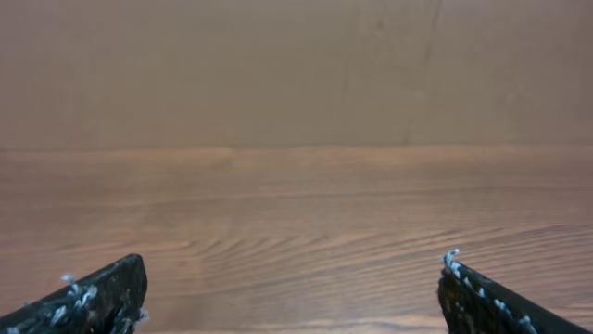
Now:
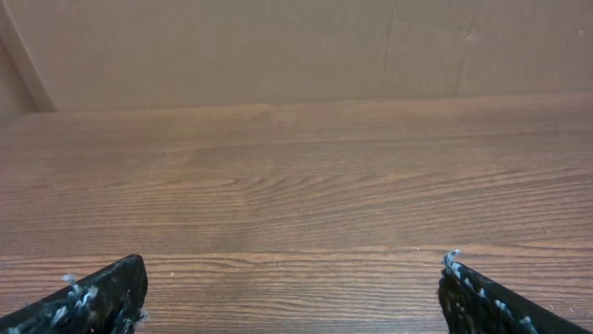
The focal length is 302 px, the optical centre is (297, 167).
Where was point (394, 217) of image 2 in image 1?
[342, 286]
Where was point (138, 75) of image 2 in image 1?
[94, 117]
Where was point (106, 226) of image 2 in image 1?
hidden
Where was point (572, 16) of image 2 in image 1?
[503, 79]
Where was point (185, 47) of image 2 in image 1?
[145, 93]
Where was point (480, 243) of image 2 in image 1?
[417, 314]
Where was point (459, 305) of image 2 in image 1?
on the gripper
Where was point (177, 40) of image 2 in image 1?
[136, 85]
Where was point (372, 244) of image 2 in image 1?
[320, 318]
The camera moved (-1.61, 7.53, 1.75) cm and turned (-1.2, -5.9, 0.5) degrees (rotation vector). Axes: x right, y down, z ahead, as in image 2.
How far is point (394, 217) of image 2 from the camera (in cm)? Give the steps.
In image 1: (342, 286)
Lens distortion: small
Without the rotation = (342, 286) rotated by (1.2, 5.9, -0.5) degrees = (375, 281)
Shift in y = 281 − 217 = 64 px
Pixels from centre = 281 − 167 = 114 px
Depth = (focal length × move down − pixels from centre × move ahead) ÷ shift = (302 × 7.53 − 114 × 1.75) ÷ 64 = (2274.06 − 199.5) ÷ 64 = 2074.56 ÷ 64 = 32.4 cm
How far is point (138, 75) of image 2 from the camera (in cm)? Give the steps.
In image 1: (94, 117)
Lens distortion: small
Without the rotation = (94, 117) rotated by (1.2, 5.9, -0.5) degrees = (135, 115)
Shift in y = 115 − 75 = 40 px
Pixels from centre = 115 − 167 = -52 px
Depth = (focal length × move down − pixels from centre × move ahead) ÷ shift = (302 × 7.53 − (-52) × 1.75) ÷ 40 = (2274.06 − (-91)) ÷ 40 = 2365.06 ÷ 40 = 59.1 cm
